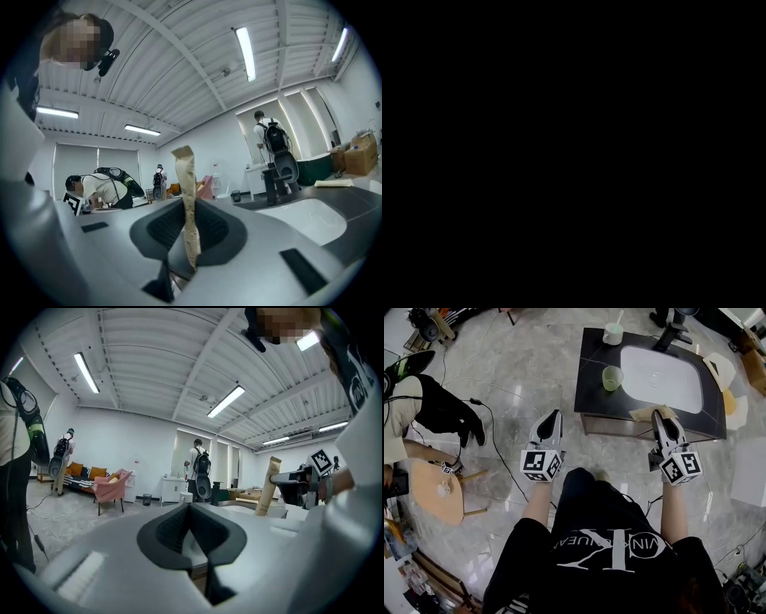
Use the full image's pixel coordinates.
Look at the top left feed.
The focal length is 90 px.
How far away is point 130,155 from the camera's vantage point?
3601 millimetres

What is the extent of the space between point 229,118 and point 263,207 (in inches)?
120.02

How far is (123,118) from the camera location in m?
2.222

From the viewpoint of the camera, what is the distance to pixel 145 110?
226.9cm

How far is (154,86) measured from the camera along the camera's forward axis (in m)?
1.628

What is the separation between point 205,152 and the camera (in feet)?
10.811

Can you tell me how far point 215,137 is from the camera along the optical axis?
3114mm

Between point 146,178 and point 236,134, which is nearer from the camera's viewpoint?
point 236,134

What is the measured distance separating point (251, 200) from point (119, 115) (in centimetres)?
410.2

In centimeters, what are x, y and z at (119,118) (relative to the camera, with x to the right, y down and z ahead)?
(-220.8, -103.4, 219.5)

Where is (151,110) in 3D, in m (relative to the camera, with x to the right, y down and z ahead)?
(-1.159, -1.212, 2.344)

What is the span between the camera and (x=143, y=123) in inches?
110.54

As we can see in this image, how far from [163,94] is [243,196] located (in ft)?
11.853

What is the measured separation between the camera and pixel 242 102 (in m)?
2.435

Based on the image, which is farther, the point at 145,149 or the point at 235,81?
the point at 145,149

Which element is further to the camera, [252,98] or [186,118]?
[186,118]

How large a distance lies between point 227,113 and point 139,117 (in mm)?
2844
